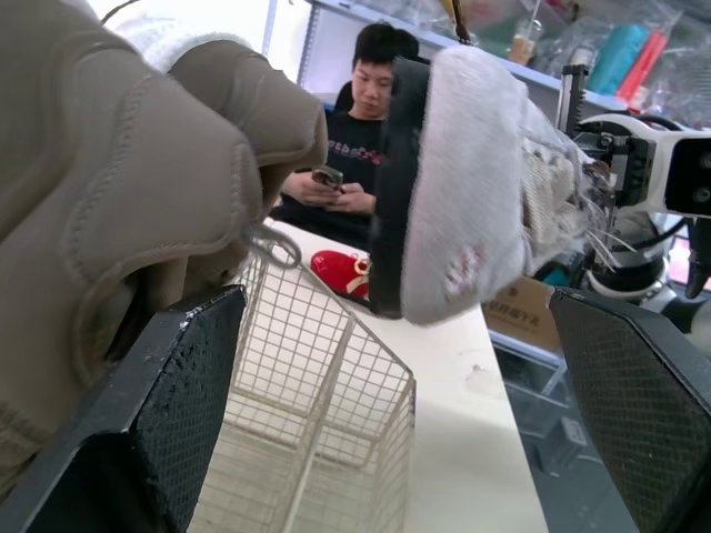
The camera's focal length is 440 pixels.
Prompt: Need depth of the surface at (320, 144) from the camera.
A) 19.8 centimetres
B) 13.5 centimetres
C) 9.2 centimetres
Response: A

Prompt: Find the distance between the surface at (194, 370) and the camera.
A) 3.4 centimetres
B) 7.3 centimetres
Response: B

Prompt: How far does the surface at (153, 396) lie from the point of view of this shot?
A) 2.7 centimetres
B) 9.0 centimetres
C) 6.0 centimetres
D) 4.0 centimetres
Response: C

Prompt: What's the camera's distance to the surface at (229, 472)?
A) 84.1 centimetres
B) 34.0 centimetres
C) 132.2 centimetres
D) 53.5 centimetres
Response: B

Prompt: From where the camera sits, does the surface at (364, 92) lie nearer than the surface at (520, 484)?
A) No
B) Yes
Response: A

Prompt: Please tell me the depth of the surface at (359, 86) as seen from the camera.
A) 80.7 centimetres
B) 160.3 centimetres
C) 57.2 centimetres
D) 113.7 centimetres
Response: D

Prompt: Length of the straight line joining the surface at (359, 86) and the surface at (194, 370)?
A) 197.7 centimetres
B) 117.1 centimetres
C) 333.8 centimetres
D) 563.5 centimetres
Response: B

